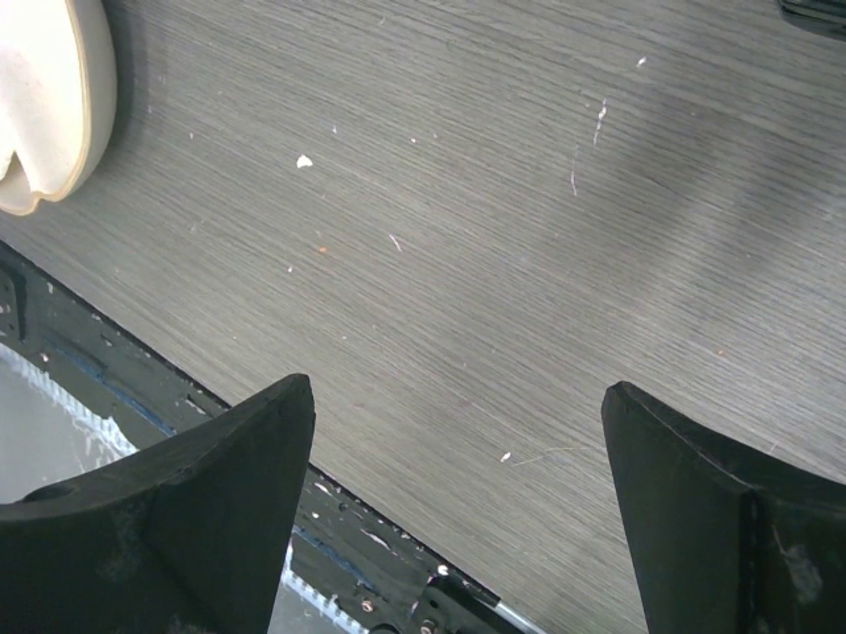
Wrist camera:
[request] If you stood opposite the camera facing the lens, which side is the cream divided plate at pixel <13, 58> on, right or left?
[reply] right
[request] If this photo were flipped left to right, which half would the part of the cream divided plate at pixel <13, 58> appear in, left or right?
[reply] right
